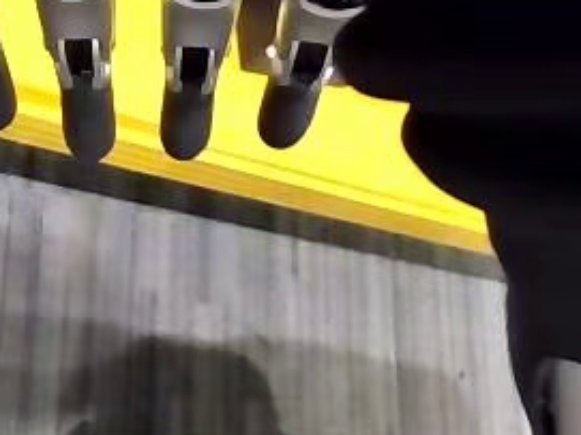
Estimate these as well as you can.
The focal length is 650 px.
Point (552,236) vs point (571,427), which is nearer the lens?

Point (552,236)

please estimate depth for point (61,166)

62.7 centimetres

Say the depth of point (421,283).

85.6 centimetres

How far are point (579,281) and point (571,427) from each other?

3.3 centimetres

